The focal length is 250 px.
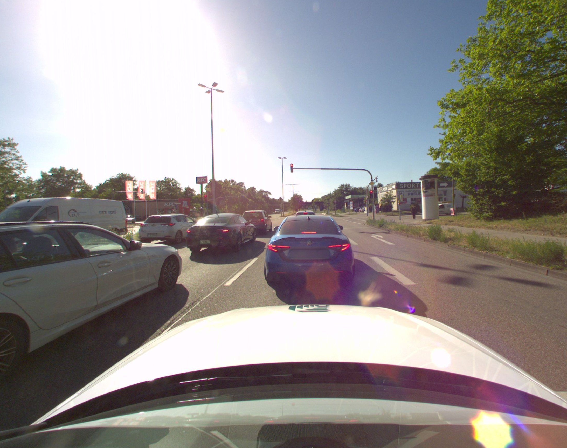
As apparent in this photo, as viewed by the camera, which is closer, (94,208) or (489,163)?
(489,163)

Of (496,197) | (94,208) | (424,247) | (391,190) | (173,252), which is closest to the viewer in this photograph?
(173,252)

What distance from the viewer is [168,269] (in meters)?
5.25

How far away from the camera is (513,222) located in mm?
11923

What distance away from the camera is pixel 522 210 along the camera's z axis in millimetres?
12539

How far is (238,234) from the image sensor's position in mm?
9867

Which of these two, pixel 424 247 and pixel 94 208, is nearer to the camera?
pixel 424 247

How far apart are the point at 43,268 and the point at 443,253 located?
959 centimetres

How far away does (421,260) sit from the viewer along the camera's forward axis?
23.5ft

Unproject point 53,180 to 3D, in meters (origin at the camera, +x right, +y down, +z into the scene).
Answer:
(-67.40, -13.12, 80.39)

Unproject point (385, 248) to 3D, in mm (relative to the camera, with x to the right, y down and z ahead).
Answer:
(4034, 939, 9570)

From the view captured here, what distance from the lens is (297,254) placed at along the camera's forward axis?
4.84 metres

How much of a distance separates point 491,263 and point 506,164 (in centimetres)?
911

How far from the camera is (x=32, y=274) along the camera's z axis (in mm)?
2825

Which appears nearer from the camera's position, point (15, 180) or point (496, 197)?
point (496, 197)

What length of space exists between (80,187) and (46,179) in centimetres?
749

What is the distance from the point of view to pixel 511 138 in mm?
11666

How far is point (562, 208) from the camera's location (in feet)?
36.0

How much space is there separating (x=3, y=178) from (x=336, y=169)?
28.2 meters

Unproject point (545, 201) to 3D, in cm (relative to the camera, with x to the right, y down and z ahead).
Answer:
(1379, -113, 1194)

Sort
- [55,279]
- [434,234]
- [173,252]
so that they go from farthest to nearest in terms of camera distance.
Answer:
[434,234], [173,252], [55,279]

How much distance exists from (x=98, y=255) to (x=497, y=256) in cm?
921

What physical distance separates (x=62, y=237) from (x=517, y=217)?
1817 centimetres
